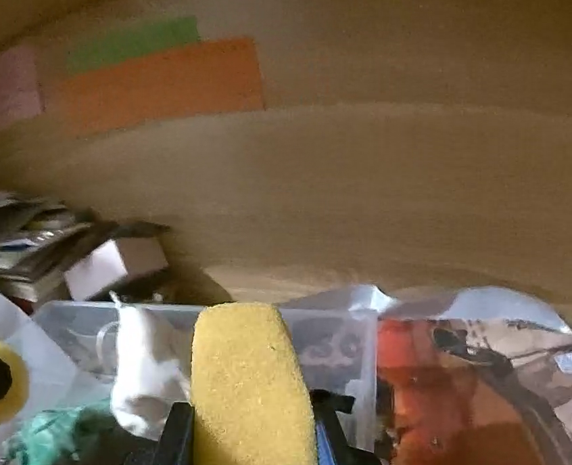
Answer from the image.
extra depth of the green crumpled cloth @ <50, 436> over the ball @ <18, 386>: 6.0 centimetres
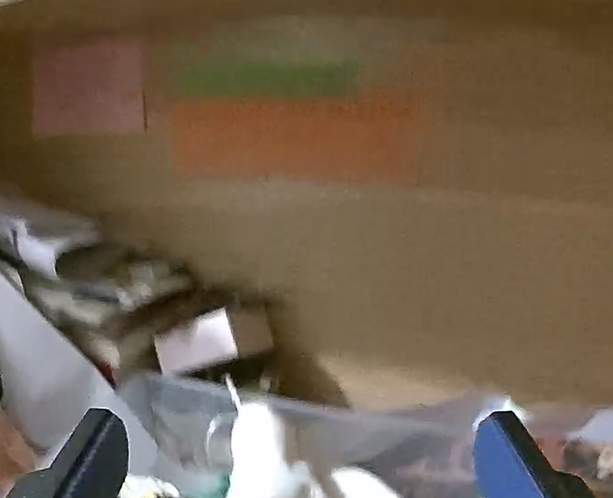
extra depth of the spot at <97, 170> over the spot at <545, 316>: 11.8 centimetres
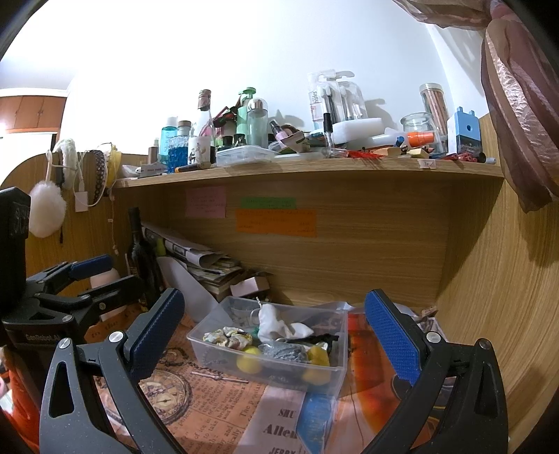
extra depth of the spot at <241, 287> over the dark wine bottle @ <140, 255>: 8.4 centimetres
